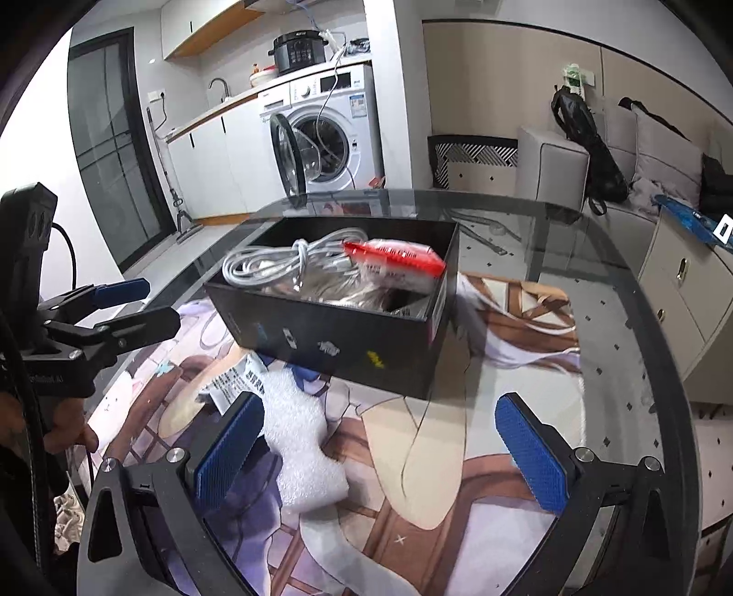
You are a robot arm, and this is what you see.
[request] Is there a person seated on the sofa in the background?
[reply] No, nobody is seated on the sofa.
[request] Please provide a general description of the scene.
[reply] A glass-topped table with a colourful illustrated mat stands in a home interior, holding an open box filled with cables and packets. Gripper jaws with blue pads extend over the table, and another gripper device is held at the left. Behind the table are a kitchen area with a front-loading washing machine and a light-coloured sofa with a black backpack.
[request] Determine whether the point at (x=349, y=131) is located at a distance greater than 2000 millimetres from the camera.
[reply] no
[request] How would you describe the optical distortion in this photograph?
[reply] The image shows a wide-angle, fisheye-like distortion, with curved lines and dark corners.
